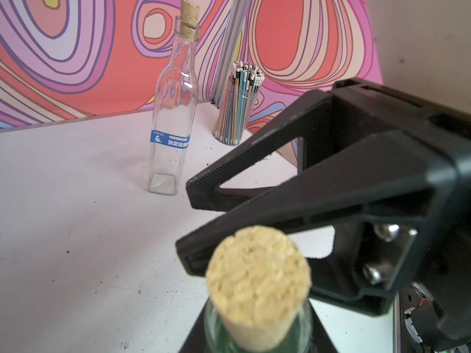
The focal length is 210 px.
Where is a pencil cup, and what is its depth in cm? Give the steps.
Pixel: (237, 102)
Opposite edges: (223, 143), (245, 81)
Apparent span = sqrt((245 - 223)^2 + (143 - 81)^2) = 66 px
Physical span: about 16.3 cm
Depth = focal length * physical span / apparent span = 210 * 16.3 / 66 = 51.9 cm
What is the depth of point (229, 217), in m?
0.074
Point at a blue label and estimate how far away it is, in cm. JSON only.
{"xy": [179, 142], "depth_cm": 31.7}
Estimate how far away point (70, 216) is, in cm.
29.4
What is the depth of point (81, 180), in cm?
34.0
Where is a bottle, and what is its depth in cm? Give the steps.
Pixel: (175, 97)
Opposite edges: (154, 94), (196, 99)
Apparent span = sqrt((196 - 154)^2 + (99 - 94)^2) = 42 px
Physical span: about 5.5 cm
Depth = focal length * physical span / apparent span = 210 * 5.5 / 42 = 27.5 cm
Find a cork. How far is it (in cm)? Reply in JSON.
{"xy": [190, 9], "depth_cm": 24.0}
